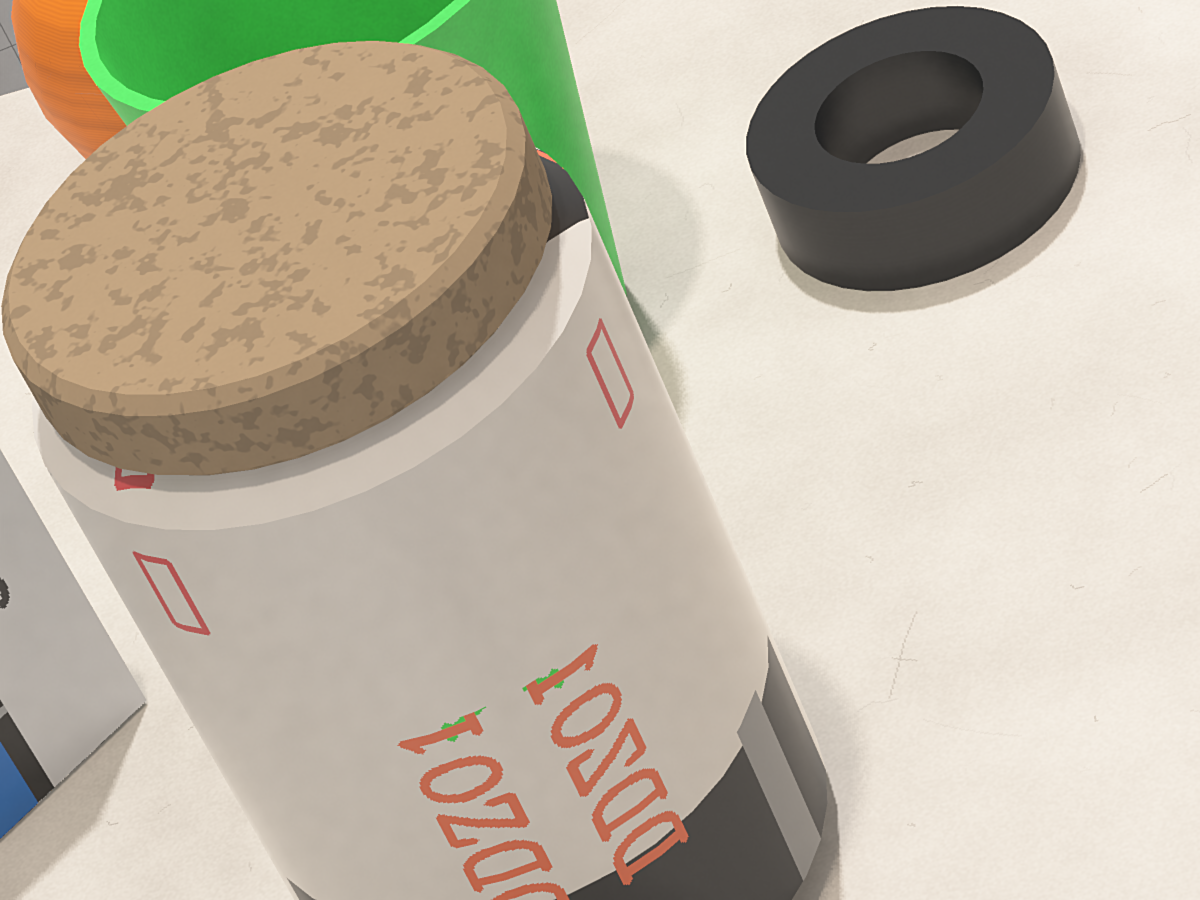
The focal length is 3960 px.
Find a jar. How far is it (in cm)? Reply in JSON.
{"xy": [407, 496], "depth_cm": 52.8}
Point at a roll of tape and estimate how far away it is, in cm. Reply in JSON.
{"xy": [933, 189], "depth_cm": 70.0}
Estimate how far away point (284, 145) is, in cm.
55.6
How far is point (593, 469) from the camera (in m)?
0.546
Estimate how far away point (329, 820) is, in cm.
57.0
